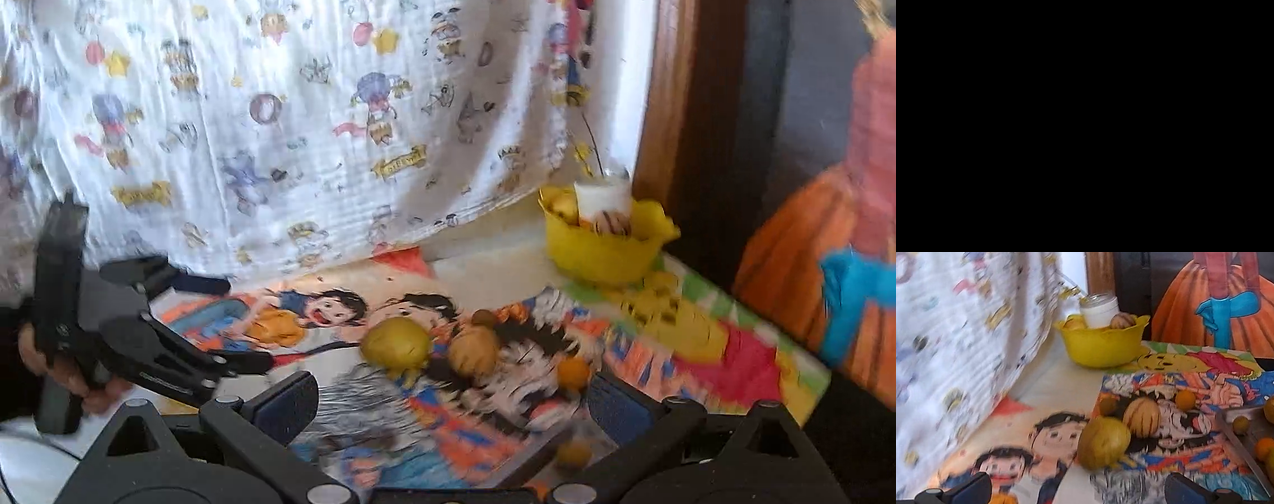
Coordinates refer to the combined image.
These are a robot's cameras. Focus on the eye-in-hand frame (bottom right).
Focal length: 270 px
Find the depth of the yellow bowl located at (1102, 345). Tell me briefly. Answer: Roughly 54.0 centimeters from the viewpoint.
Not the length, the width: how wide is the yellow-green fruit located at (1104, 442)? Tell me briefly. Answer: Maybe 5.2 centimeters.
Distance from the white cartoon-printed curtain located at (911, 301) to the yellow-green fruit located at (1104, 442)? Tell me briefly. Answer: Looks like 23.8 centimeters.
Which is at a greater distance from the camera, the striped tan fruit located at (1142, 416) or the small brown fruit located at (1108, 406)? Tell me briefly. Answer: The small brown fruit, it's more distant.
